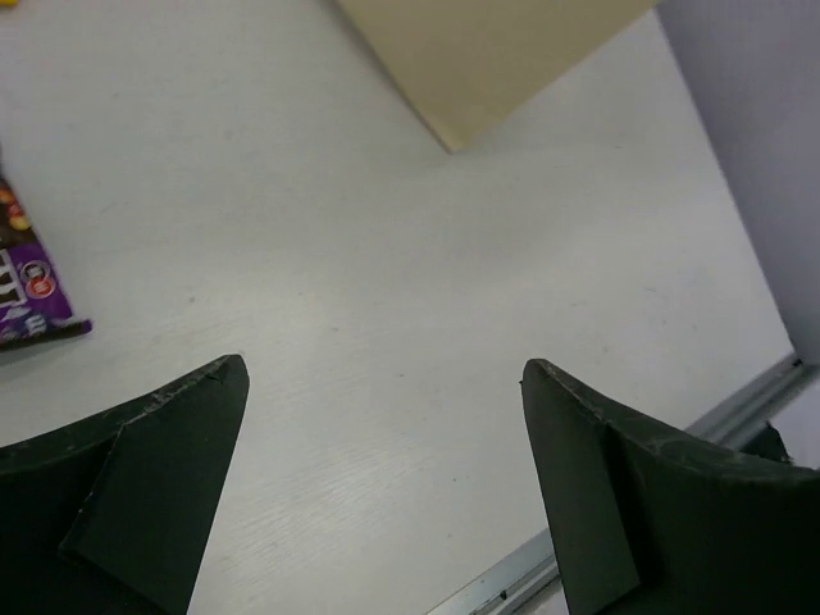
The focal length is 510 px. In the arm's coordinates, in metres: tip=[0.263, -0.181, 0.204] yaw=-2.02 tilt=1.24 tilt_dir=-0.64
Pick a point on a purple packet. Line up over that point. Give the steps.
Purple packet: at (27, 288)
Spot straight below the gripper: (242, 421)
Gap right in the picture ≈ -0.119 m
Gap up in the picture ≈ 0.059 m
Picture right, in the arm's axes = (cos(yaw), sin(yaw)) = (cos(-2.02), sin(-2.02)) = (-0.434, -0.901)
Picture up, in the arm's axes = (-sin(yaw), cos(yaw)) = (0.901, -0.434)
Move = gap right · picture right + gap up · picture up = -0.119 · (-0.434, -0.901) + 0.059 · (0.901, -0.434) = (0.105, 0.082) m
New position = tip + move = (0.263, -0.181) + (0.105, 0.082) = (0.368, -0.099) m
Distance to move = √(0.105² + 0.082²) = 0.133 m
Lined up before the move (within 0.02 m)? 0.133 ≥ 0.02, so no
